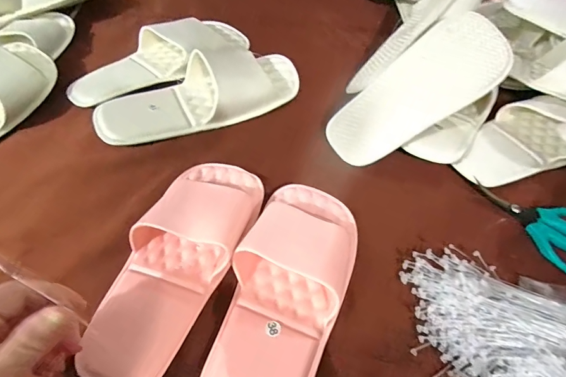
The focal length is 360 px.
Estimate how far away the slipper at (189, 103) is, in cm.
46.5
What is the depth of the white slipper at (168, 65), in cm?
51.4
